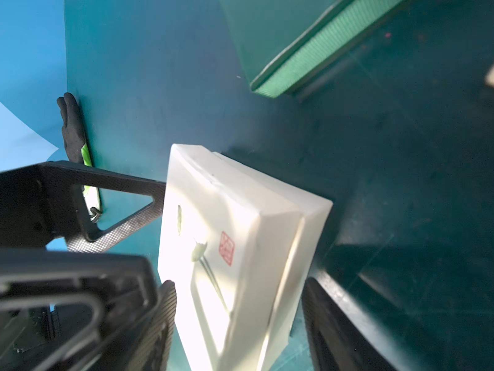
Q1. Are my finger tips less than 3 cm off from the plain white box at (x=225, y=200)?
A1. No.

